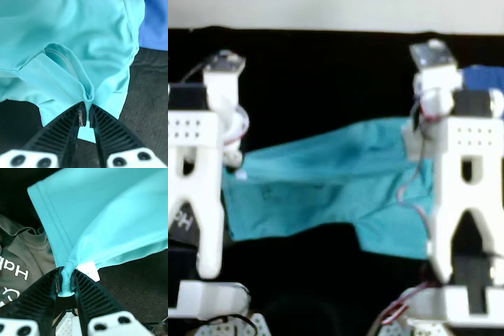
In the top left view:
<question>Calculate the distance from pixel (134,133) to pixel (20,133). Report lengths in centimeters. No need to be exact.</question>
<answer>19cm</answer>
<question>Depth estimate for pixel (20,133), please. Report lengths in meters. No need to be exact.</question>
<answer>0.28m</answer>
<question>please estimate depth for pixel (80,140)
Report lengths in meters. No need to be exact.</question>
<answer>0.27m</answer>
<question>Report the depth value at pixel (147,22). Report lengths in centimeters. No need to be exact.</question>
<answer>20cm</answer>
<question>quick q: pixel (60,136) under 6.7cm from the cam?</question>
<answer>No</answer>
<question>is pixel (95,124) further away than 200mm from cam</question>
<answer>No</answer>
